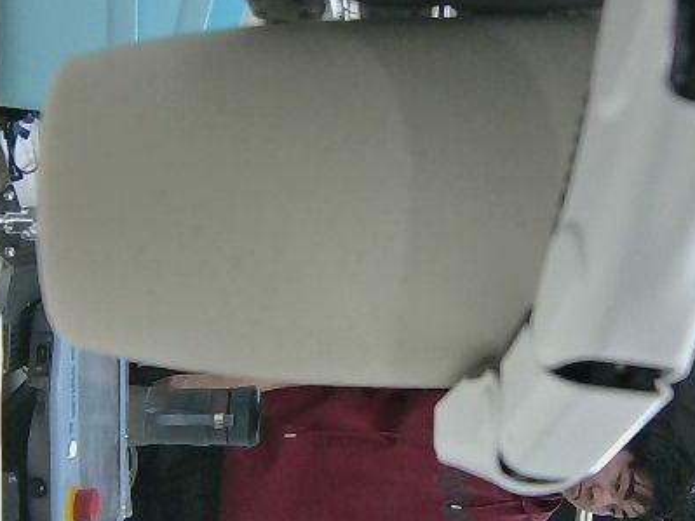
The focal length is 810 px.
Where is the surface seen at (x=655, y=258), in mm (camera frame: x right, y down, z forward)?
(31, 0, 79)

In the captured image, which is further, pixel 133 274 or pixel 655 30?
pixel 133 274

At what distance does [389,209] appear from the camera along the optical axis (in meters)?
0.099

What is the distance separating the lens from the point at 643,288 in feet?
0.270

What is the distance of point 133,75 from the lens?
110mm

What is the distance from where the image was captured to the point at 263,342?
0.367ft

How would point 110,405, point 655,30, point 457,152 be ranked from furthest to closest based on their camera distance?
point 110,405, point 457,152, point 655,30

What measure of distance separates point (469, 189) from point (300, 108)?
0.024m

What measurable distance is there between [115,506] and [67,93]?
82.2 centimetres

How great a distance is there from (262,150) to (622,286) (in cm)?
4.7

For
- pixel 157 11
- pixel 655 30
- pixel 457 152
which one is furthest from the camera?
pixel 157 11

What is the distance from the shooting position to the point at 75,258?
0.112 metres

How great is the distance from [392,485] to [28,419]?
2.792ft

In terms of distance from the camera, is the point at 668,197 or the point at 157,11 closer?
the point at 668,197

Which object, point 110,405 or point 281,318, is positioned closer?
point 281,318

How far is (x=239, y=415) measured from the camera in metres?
1.015

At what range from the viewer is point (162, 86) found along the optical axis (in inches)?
4.26

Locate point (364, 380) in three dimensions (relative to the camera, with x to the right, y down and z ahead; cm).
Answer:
(0.3, 1.7, 11.5)

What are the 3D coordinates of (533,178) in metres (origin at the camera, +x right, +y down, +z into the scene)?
(0.023, -0.010, 0.097)

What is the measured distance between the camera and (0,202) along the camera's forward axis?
50.6cm

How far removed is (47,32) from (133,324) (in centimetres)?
47.6

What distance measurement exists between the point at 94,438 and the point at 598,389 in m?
0.733

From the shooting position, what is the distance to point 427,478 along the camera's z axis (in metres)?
1.435
